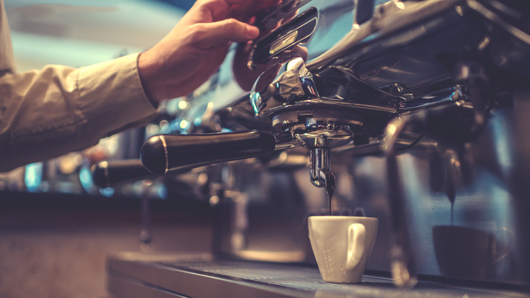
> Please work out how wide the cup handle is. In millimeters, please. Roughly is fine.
15 millimetres
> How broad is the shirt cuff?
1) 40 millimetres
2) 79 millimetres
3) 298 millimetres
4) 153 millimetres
2)
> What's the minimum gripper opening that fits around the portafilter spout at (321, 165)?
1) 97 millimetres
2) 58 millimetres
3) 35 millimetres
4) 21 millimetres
4)
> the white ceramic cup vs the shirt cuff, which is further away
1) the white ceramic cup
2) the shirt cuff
2)
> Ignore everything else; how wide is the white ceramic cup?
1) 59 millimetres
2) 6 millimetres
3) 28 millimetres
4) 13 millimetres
1)
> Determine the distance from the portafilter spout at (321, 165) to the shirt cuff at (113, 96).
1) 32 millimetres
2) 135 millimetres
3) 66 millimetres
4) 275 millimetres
4)
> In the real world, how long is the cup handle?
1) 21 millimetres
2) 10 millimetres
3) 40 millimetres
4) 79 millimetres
3)
